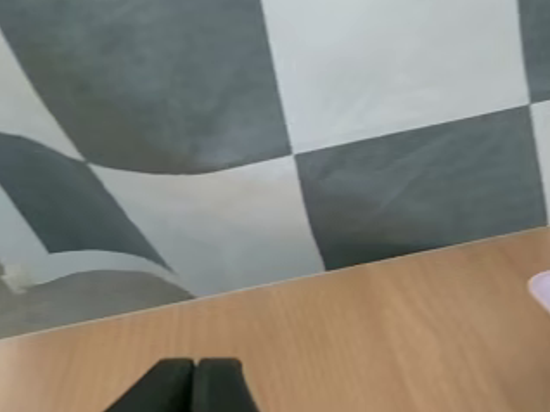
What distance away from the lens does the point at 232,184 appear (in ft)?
1.42

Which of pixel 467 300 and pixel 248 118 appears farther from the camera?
pixel 248 118

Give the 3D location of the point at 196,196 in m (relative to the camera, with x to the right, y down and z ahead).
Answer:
(-0.051, -0.006, 0.438)

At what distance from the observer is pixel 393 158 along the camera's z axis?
1.420 ft

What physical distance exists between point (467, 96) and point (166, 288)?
236 mm

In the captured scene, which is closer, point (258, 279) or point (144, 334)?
point (144, 334)

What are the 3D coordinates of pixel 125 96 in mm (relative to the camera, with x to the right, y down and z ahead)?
(-91, -66, 417)

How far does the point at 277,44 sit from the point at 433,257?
165 millimetres

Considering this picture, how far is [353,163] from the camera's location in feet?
1.42

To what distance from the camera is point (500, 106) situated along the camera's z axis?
43.0cm

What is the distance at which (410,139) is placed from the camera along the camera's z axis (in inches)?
16.99

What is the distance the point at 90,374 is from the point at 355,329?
0.517ft

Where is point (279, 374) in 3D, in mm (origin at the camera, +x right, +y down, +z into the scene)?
(2, 91, 359)

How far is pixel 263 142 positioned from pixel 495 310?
6.80 inches

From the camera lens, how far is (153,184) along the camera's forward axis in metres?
0.44

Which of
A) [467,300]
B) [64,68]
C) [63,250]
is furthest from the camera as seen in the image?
[63,250]

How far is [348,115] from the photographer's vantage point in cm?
42.8

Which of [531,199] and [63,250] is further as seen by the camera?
[63,250]

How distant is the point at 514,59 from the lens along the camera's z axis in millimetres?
426

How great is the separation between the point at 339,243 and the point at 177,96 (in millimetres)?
141

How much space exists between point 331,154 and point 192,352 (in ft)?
0.49

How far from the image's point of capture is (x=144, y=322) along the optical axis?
42.9 cm

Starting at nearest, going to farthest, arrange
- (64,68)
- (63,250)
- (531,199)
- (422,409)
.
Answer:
(422,409) < (64,68) < (531,199) < (63,250)
